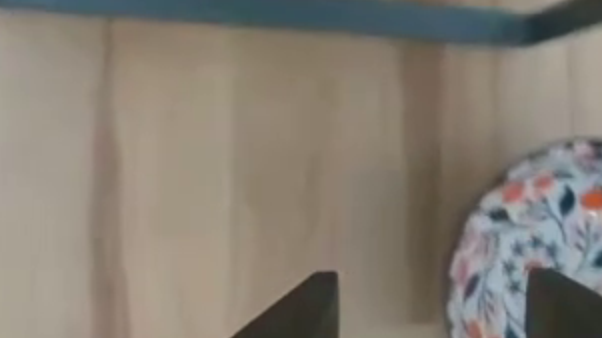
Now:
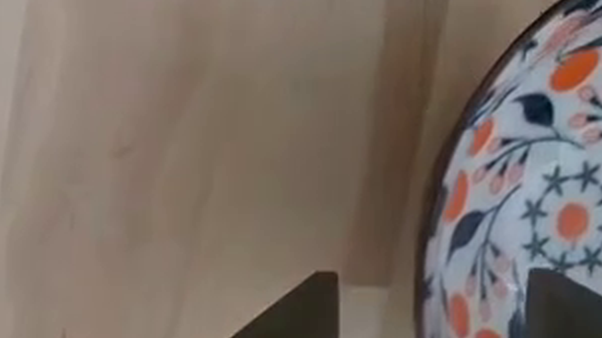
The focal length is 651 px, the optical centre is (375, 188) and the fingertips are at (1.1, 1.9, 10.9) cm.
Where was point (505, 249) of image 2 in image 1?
[495, 291]
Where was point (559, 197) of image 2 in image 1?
[521, 257]
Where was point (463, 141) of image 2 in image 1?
[460, 242]
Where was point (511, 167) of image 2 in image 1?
[490, 247]
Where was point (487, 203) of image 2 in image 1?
[480, 269]
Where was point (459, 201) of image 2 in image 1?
[463, 272]
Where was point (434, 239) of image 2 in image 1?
[451, 302]
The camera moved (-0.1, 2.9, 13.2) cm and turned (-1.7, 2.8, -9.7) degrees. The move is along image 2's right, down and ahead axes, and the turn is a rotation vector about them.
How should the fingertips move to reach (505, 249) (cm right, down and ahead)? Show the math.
In image 1: (495, 291)
Lens distortion: small
Corrected for the turn = (495, 291) rotated by (1.7, -2.8, 9.7) degrees = (445, 287)
Parallax in x = 445 - 505 = -60 px
Pixels from centre = 445 - 375 = 70 px
Depth = (focal length · move right - pixels from centre · move ahead) / parallax = (651 · (-0.1) - 70 · 13.2) / (-60) = (-65.1 - 924) / (-60) = -989.1 / (-60) = 16.5 cm
Right of the camera = (x - centre x) · depth / focal length = (505 - 375) · 16.5 / 651 = 3.3 cm
Down from the camera = (y - centre y) · depth / focal length = (249 - 188) · 16.5 / 651 = 1.5 cm
From the fingertips = (right, down, depth) - fingertips = (3.3, 1.5, 16.5) - (1.1, 1.9, 10.9) = (2.2, -0.4, 5.6) cm
Between the fingers? no
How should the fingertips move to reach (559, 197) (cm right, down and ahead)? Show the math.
In image 1: (521, 257)
Lens distortion: small
Corrected for the turn = (521, 257) rotated by (1.7, -2.8, 9.7) degrees = (476, 258)
Parallax in x = 476 - 559 = -83 px
Pixels from centre = 476 - 375 = 101 px
Depth = (focal length · move right - pixels from centre · move ahead) / parallax = (651 · (-0.1) - 101 · 13.2) / (-83) = (-65.1 - 1333.2) / (-83) = -1398.3 / (-83) = 16.8 cm
Right of the camera = (x - centre x) · depth / focal length = (559 - 375) · 16.8 / 651 = 4.7 cm
Down from the camera = (y - centre y) · depth / focal length = (197 - 188) · 16.8 / 651 = 0.2 cm
From the fingertips = (right, down, depth) - fingertips = (4.7, 0.2, 16.8) - (1.1, 1.9, 10.9) = (3.6, -1.7, 5.9) cm
Between the fingers? no
